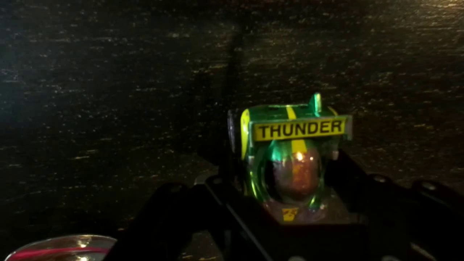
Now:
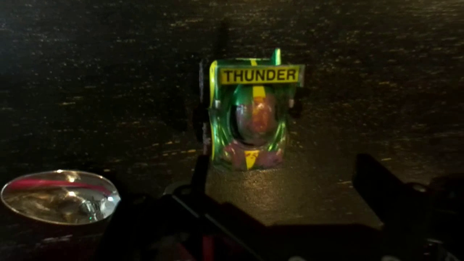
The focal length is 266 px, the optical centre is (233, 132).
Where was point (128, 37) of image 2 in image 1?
[148, 85]
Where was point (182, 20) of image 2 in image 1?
[206, 67]
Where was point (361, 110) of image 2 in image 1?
[396, 155]
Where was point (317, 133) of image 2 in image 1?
hidden
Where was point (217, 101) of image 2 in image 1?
[251, 157]
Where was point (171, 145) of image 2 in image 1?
hidden
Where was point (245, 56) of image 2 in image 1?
[272, 102]
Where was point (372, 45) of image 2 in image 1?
[405, 86]
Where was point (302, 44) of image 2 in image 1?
[333, 87]
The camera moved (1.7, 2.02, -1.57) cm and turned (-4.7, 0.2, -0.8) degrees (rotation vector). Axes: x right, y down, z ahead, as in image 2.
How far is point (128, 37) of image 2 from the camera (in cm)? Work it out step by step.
Match in image 1: (148, 85)
Lens distortion: small
Corrected for the turn = (148, 85) rotated by (4.7, -0.2, 0.8) degrees = (146, 61)
Shift in y = 61 - 37 = 24 px
Pixels from centre = 61 - 132 = -71 px
Depth = (focal length * move down - pixels from centre * move ahead) / shift = (266 * 2.02 - (-71) * (-1.57)) / 24 = (537.32 - 111.47) / 24 = 425.85 / 24 = 17.7 cm
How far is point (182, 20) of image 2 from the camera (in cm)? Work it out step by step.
Match in image 1: (206, 67)
Lens distortion: small
Corrected for the turn = (206, 67) rotated by (4.7, -0.2, 0.8) degrees = (205, 43)
Shift in x = 205 - 182 = 23 px
Pixels from centre = 205 - 233 = -28 px
Depth = (focal length * move right - pixels from centre * move ahead) / shift = (266 * 1.7 - (-28) * (-1.57)) / 23 = (452.2 - 43.96) / 23 = 408.24 / 23 = 17.7 cm
